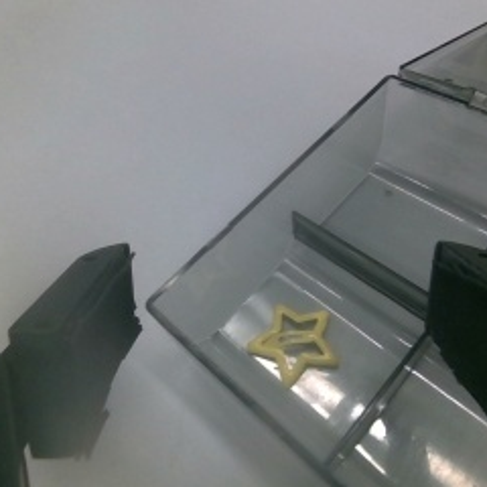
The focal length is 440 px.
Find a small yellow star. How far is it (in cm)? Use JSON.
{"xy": [268, 345], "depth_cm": 15.6}
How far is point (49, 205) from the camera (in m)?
0.22
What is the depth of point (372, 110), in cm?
16.4
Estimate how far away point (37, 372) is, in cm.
6.6
